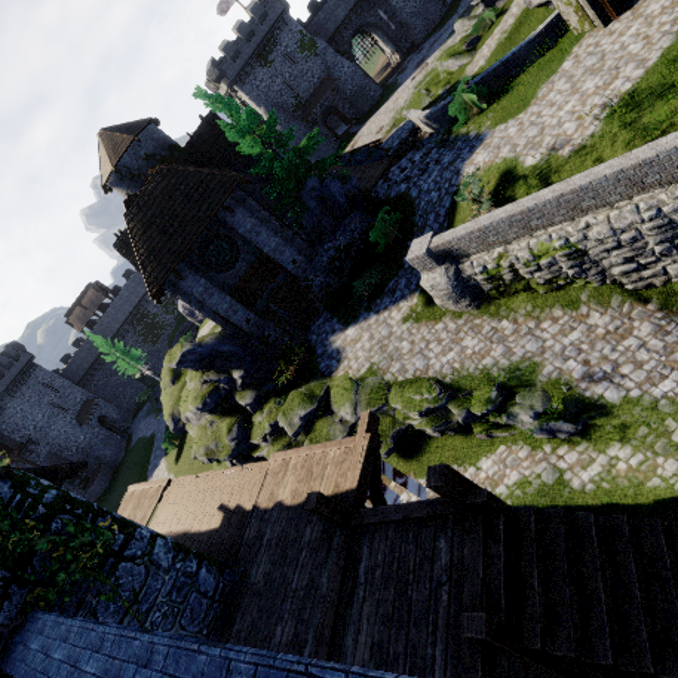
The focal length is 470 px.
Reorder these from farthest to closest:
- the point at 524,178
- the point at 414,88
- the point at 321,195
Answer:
1. the point at 414,88
2. the point at 321,195
3. the point at 524,178

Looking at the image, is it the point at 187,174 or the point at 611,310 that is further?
the point at 187,174

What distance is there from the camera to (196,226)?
843 inches

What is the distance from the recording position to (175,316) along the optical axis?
5987 cm

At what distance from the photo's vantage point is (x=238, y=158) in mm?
31691

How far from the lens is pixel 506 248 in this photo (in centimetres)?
1563

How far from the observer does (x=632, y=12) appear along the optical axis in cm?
1547

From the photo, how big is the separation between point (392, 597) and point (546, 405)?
8557 millimetres

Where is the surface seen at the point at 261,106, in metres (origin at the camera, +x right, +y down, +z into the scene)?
(-9.16, -27.43, 54.20)

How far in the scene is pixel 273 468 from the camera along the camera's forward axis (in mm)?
13155

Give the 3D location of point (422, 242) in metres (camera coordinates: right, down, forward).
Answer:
(2.97, -3.55, 17.45)

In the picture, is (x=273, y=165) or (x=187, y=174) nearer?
(x=187, y=174)

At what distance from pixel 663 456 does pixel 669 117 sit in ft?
26.8

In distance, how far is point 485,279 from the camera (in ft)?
54.4

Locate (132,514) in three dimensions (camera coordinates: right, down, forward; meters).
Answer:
(-8.86, 7.45, 19.94)

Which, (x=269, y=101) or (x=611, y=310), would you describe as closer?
(x=611, y=310)

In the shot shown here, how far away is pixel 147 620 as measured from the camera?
33.1 feet

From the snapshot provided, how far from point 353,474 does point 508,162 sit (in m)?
12.0

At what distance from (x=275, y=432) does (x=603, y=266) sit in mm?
14938

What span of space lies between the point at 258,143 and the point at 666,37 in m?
16.6

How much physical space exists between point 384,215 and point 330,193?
10.9 feet

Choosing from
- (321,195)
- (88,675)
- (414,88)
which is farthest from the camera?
(414,88)

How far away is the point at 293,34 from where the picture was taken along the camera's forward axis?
5253 centimetres
